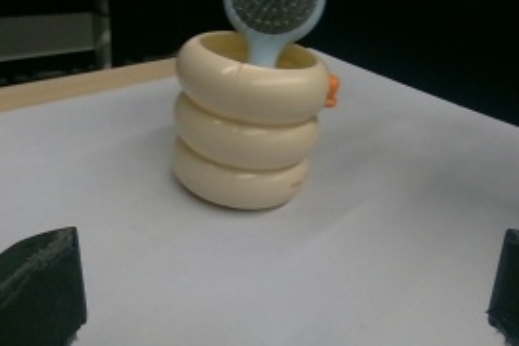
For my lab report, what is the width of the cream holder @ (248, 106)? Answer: 9.4 centimetres.
